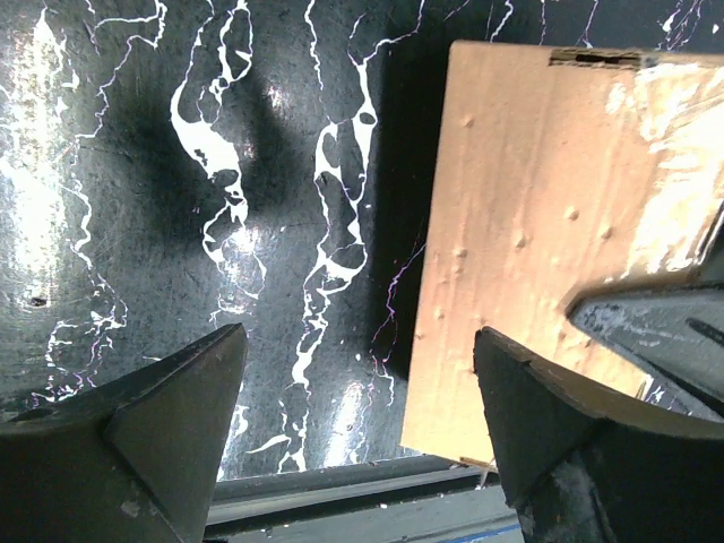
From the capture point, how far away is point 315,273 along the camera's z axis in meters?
0.204

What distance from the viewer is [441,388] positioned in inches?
7.78

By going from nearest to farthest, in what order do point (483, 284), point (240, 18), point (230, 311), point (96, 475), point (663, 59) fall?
point (96, 475), point (663, 59), point (240, 18), point (483, 284), point (230, 311)

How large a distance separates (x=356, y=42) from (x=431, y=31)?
0.033m

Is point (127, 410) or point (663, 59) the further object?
point (663, 59)

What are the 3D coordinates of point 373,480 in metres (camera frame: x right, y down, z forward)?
(0.007, 0.138, 0.297)

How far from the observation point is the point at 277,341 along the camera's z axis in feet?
0.695

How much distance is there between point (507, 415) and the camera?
0.376 ft

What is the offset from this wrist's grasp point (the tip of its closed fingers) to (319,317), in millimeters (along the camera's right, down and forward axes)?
(-20, 1, 66)

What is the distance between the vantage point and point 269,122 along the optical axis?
0.167 metres

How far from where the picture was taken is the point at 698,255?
5.82 inches

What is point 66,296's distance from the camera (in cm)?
16.6

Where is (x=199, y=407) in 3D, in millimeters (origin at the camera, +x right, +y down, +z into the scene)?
(-40, 32, 107)

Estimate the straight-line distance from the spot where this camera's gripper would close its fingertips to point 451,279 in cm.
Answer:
4.9

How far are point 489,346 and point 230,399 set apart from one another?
0.079 meters

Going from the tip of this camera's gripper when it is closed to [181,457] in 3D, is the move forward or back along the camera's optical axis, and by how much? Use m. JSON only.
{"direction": "back", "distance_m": 0.052}

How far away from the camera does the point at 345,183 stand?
19.0 centimetres

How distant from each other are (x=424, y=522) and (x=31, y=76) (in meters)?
0.353

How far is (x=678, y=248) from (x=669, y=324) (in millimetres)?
26

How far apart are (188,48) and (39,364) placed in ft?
0.441

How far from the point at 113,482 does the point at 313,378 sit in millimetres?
162

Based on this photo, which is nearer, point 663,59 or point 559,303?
point 663,59

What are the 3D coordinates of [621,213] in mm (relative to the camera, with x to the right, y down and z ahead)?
(88, -21, 149)

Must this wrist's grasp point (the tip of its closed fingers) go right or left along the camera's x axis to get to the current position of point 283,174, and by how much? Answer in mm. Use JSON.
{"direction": "left", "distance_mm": 30}

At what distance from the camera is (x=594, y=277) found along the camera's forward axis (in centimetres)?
16.0

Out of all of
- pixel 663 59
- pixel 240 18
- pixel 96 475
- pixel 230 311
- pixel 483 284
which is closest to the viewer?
pixel 96 475
